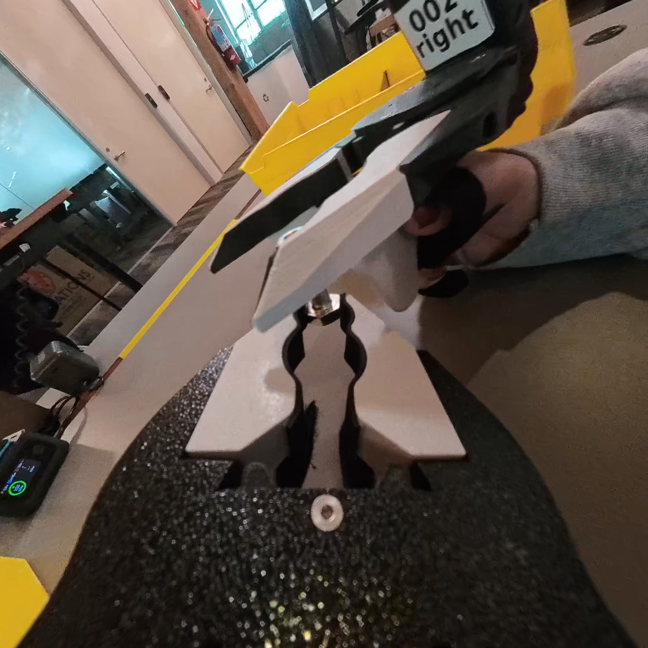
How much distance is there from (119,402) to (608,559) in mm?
423

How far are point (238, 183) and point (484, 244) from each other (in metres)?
0.713

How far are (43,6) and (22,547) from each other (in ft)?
15.927

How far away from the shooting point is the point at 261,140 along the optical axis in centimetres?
34.5

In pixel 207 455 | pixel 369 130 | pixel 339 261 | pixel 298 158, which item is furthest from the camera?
pixel 298 158

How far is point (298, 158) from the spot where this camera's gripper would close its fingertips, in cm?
20.6

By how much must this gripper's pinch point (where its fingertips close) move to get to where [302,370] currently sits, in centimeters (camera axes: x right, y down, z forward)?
(-1.8, 5.4, 7.3)

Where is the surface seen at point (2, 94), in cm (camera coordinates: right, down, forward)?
(-301.7, -215.8, 255.4)

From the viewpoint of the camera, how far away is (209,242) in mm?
538

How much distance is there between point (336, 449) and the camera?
173mm

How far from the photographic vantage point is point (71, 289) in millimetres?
3070

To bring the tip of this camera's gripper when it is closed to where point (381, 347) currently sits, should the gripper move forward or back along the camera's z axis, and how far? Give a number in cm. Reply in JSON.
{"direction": "back", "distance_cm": 5.6}

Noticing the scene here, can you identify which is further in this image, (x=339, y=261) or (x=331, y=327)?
(x=331, y=327)

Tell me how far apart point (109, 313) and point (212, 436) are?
3498 millimetres

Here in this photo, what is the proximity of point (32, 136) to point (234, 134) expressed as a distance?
260.0 cm

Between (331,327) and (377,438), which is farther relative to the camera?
(331,327)

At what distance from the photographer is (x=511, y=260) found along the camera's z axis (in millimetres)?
170

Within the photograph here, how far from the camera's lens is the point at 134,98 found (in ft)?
10.984

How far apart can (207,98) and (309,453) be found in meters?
5.512

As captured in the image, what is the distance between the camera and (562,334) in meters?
0.152

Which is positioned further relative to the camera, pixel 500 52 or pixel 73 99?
pixel 73 99

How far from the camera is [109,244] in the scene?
3.321 m

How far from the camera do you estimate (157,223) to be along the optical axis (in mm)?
3713

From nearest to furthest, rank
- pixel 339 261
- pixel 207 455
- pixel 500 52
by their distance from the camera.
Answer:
pixel 207 455 → pixel 339 261 → pixel 500 52

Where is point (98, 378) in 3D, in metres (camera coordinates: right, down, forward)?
(-0.328, 0.079, 0.394)

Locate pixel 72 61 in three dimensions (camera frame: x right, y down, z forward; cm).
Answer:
(-267.0, -278.5, 288.5)

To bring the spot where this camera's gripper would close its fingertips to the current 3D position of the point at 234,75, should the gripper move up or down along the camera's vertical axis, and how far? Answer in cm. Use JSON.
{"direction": "up", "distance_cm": 262.6}
